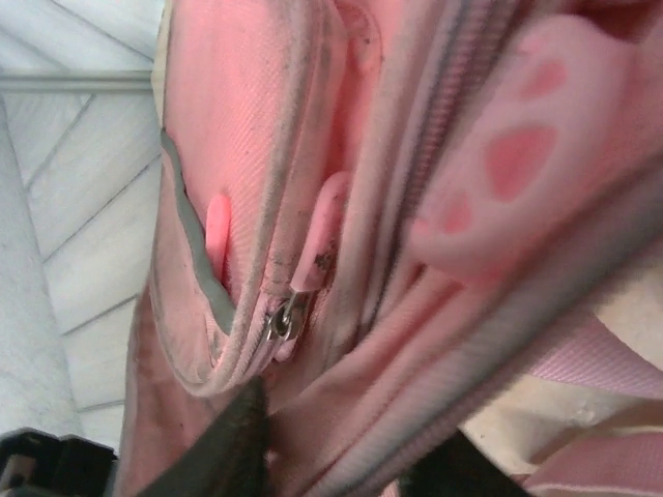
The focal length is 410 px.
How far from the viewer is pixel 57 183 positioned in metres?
0.702

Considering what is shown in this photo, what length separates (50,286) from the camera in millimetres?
705

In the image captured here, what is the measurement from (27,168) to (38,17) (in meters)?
0.252

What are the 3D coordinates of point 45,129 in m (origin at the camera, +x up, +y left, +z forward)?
(0.206, 0.502, 0.697)

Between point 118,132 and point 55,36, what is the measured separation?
6.93 inches

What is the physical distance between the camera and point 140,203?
751mm

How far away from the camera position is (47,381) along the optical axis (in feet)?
2.267

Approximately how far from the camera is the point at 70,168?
2.330ft

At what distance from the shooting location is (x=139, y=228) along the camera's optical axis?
0.749m

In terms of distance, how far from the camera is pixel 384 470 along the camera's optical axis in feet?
0.241

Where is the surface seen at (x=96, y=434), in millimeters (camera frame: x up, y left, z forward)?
(-332, 421, 713)

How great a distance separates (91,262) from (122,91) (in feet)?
1.043

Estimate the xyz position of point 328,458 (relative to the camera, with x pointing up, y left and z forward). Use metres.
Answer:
(-0.041, 0.001, 0.079)

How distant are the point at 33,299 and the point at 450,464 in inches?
32.53

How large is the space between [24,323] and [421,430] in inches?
32.52

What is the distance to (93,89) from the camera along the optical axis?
0.712 meters

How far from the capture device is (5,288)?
0.676m

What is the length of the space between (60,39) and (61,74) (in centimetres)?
8.5
